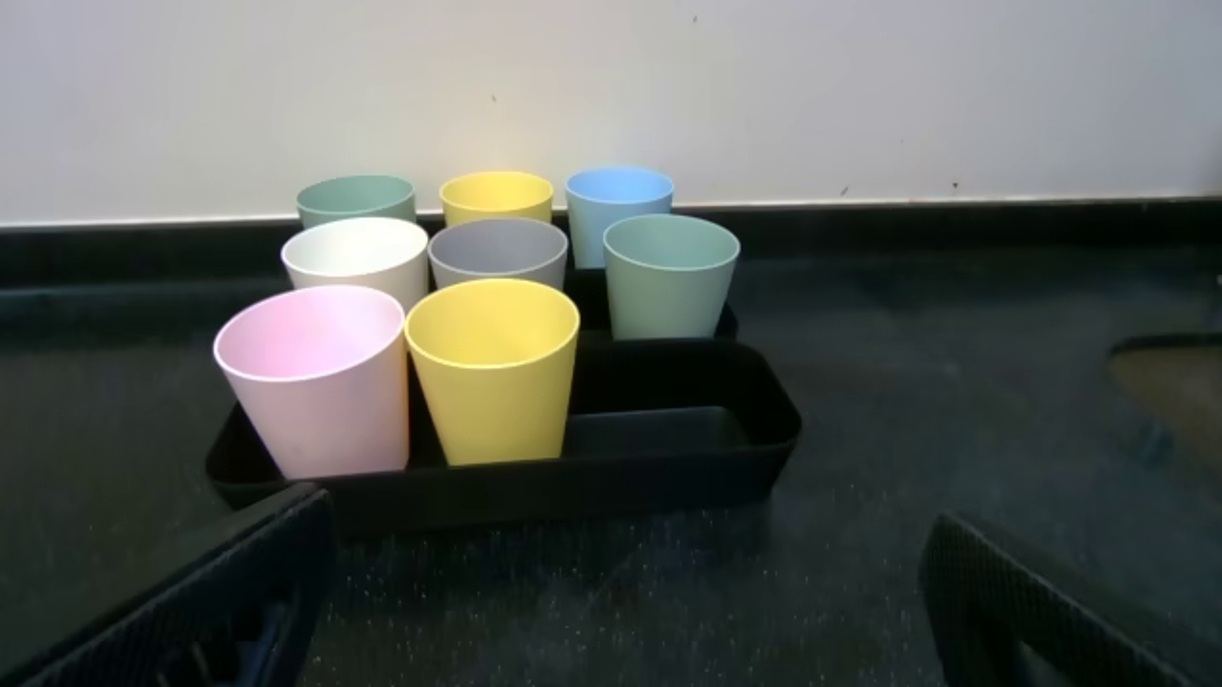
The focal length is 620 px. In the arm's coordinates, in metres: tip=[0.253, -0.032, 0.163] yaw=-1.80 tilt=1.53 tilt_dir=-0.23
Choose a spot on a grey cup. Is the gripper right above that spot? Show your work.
Grey cup: pixel (499, 256)
Where the gripper would land: below the picture
Error right in the picture ≈ -0.078 m
Error up in the picture ≈ 0.291 m
Picture right, in the arm's axes = (cos(yaw), sin(yaw)) = (cos(-1.80), sin(-1.80)) = (-0.227, -0.974)
Picture up, in the arm's axes = (-sin(yaw), cos(yaw)) = (0.974, -0.227)
Move = error right · picture right + error up · picture up = -0.078 · (-0.227, -0.974) + 0.291 · (0.974, -0.227) = (0.301, 0.010) m
Target = tip + move = (0.253, -0.032) + (0.301, 0.010) = (0.554, -0.022) m
Distance to move = √(0.301² + 0.010²) = 0.301 m
Lined up (within 0.02 m)? 0.301 ≥ 0.02, so no
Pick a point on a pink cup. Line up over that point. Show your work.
Pink cup: pixel (314, 382)
Where the gripper would land: below the picture
Error right in the picture ≈ -0.117 m
Error up in the picture ≈ 0.127 m
Picture right, in the arm's axes = (cos(yaw), sin(yaw)) = (cos(-1.80), sin(-1.80)) = (-0.227, -0.974)
Picture up, in the arm's axes = (-sin(yaw), cos(yaw)) = (0.974, -0.227)
Move = error right · picture right + error up · picture up = -0.117 · (-0.227, -0.974) + 0.127 · (0.974, -0.227) = (0.150, 0.085) m
Target = tip + move = (0.253, -0.032) + (0.150, 0.085) = (0.403, 0.053) m
Distance to move = √(0.150² + 0.085²) = 0.172 m
Lined up already (within 0.02 m)? 0.172 ≥ 0.02, so no
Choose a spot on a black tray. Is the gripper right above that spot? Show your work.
Black tray: pixel (743, 449)
Where the gripper would land: below the picture
Error right in the picture ≈ 0.059 m
Error up in the picture ≈ 0.158 m
Picture right, in the arm's axes = (cos(yaw), sin(yaw)) = (cos(-1.80), sin(-1.80)) = (-0.227, -0.974)
Picture up, in the arm's axes = (-sin(yaw), cos(yaw)) = (0.974, -0.227)
Move = error right · picture right + error up · picture up = 0.059 · (-0.227, -0.974) + 0.158 · (0.974, -0.227) = (0.140, -0.093) m
Target = tip + move = (0.253, -0.032) + (0.140, -0.093) = (0.393, -0.125) m
Distance to move = √(0.140² + (-0.093)²) = 0.168 m
Lined up (within 0.02 m)? 0.168 ≥ 0.02, so no
